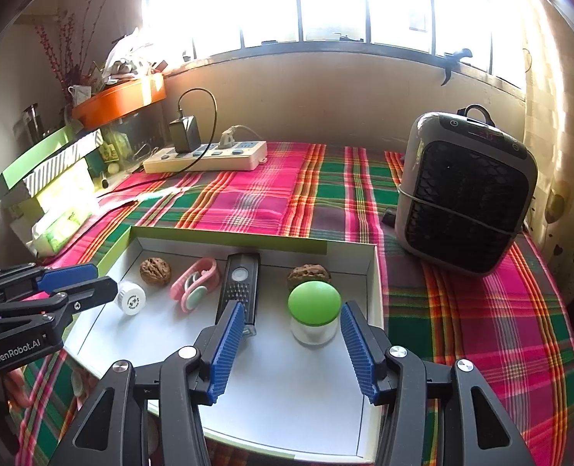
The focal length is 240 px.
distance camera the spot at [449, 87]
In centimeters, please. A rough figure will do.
The depth is 33 cm.

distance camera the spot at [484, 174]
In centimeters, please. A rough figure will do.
The depth is 12 cm.

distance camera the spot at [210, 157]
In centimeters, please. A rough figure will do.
The depth is 37 cm.

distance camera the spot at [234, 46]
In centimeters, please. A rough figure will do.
The depth is 42 cm.

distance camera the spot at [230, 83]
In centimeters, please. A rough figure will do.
The depth is 47 cm.

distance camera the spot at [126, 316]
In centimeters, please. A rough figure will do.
The depth is 17 cm.

